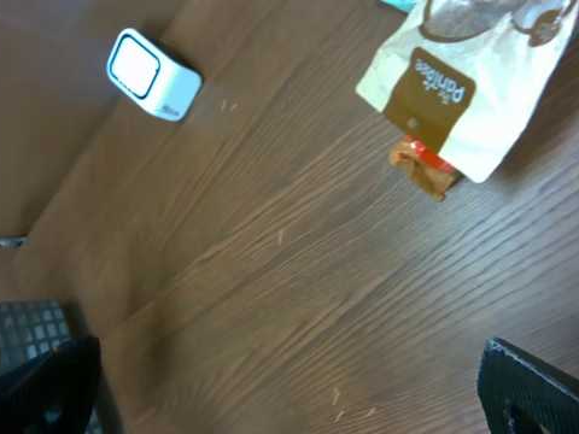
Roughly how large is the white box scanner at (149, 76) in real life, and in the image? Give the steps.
Actual size: about 14.2 cm
Endpoints: (112, 50), (190, 105)
Size in the image = sqrt((190 - 112)^2 + (105 - 50)^2) = 95 px
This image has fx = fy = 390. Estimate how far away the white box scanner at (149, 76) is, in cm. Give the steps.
Distance from the camera = focal length * actual size / size in the image = 390 * 14.2 / 95 = 58.3 cm
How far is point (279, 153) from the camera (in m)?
0.524
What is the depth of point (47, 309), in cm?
78.6
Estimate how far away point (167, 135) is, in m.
0.668
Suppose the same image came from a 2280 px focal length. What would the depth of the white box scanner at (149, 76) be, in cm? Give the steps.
Distance from the camera = focal length * actual size / size in the image = 2280 * 14.2 / 95 = 340.8 cm
